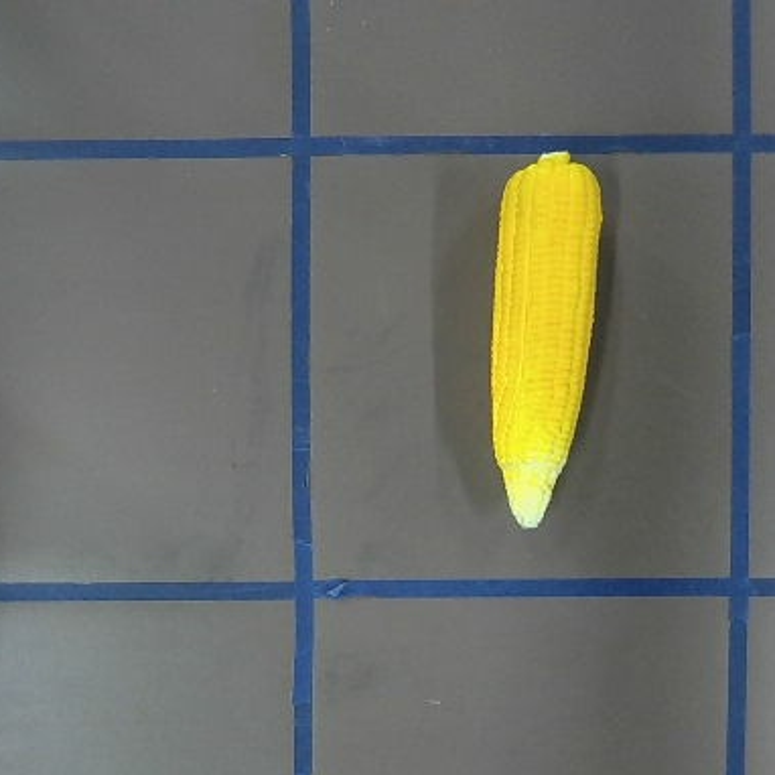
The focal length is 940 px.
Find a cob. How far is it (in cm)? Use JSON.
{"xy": [550, 214], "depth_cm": 45.9}
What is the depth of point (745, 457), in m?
0.511
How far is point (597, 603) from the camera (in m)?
0.515
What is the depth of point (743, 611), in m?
0.515
